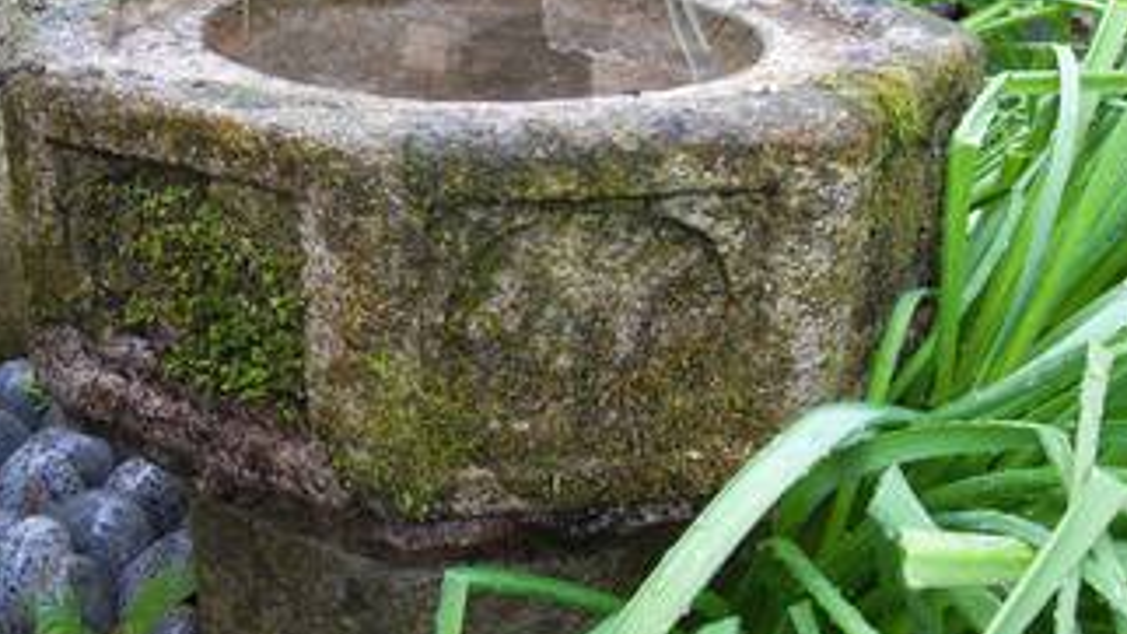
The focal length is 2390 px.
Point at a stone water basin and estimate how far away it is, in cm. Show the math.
Position in the image: (477, 218)
Opposite edges: (29, 239), (932, 197)
Apparent size = sqrt((932 - 29)^2 + (239 - 197)^2) = 904 px
Physical size: about 44.6 cm
Depth = focal length * physical size / apparent size = 2390 * 44.6 / 904 = 117.9 cm
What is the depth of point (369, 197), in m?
1.139
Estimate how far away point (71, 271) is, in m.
1.257
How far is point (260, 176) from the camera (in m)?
1.168
